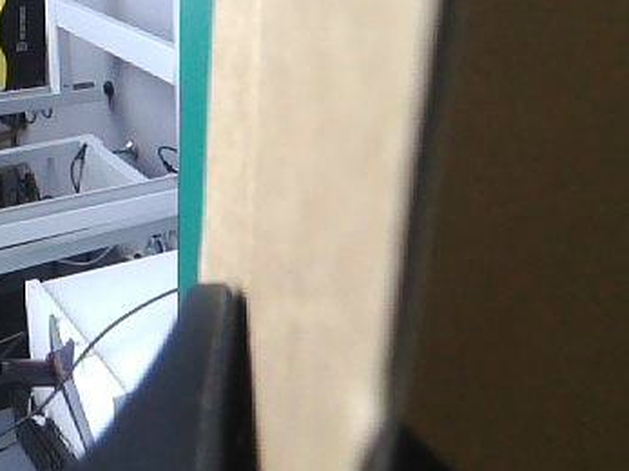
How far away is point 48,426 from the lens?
5.476 feet

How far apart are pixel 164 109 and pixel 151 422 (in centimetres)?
213.8

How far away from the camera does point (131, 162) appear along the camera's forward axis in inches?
94.15

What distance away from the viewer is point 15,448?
1819mm

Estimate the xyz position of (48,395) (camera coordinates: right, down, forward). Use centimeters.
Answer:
(-47.8, 28.6, 163.5)

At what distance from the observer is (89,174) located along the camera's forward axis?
2456 mm

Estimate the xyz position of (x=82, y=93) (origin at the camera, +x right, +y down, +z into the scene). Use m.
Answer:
(-0.668, -0.407, 2.519)

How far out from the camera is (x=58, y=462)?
1.654 metres

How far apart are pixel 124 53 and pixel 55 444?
3.016ft

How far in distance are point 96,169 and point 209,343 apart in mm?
2396

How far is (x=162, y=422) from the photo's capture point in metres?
0.085

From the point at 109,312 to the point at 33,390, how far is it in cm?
24.4

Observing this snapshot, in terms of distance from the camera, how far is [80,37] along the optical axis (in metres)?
2.327

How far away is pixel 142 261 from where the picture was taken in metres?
1.752

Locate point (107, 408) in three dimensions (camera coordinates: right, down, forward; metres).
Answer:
(-0.321, 0.266, 1.422)

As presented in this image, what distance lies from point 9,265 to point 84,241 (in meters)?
0.153

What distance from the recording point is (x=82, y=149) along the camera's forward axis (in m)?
2.505

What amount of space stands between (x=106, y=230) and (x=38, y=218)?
0.149 metres
